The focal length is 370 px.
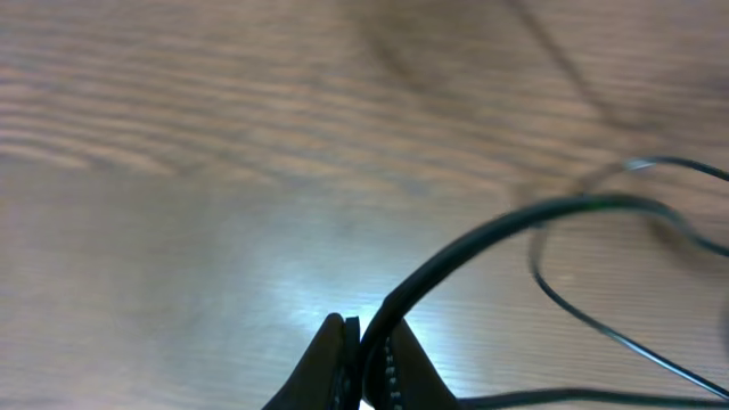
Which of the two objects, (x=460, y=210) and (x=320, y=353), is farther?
(x=460, y=210)

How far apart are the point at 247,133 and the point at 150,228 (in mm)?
100

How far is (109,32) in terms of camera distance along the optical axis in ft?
0.831

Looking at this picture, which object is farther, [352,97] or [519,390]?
[519,390]

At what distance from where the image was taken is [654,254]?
0.269m

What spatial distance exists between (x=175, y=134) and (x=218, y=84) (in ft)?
0.153

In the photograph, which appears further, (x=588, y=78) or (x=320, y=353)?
(x=588, y=78)

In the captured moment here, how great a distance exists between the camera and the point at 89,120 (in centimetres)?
26.0

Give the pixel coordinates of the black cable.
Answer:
[490, 232]

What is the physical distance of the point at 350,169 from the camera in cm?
26.3

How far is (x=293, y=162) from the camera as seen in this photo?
263 millimetres

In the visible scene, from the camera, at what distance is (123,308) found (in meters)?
0.276

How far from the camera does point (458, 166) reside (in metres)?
0.263

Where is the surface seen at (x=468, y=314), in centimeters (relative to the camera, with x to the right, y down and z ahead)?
(7.5, 8.2, 27.5)

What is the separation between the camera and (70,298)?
0.275 meters

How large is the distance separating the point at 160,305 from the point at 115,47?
0.188 m

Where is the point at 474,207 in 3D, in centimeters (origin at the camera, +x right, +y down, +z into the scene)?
(7.7, 0.2, 26.6)

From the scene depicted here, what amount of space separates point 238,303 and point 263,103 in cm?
14.8
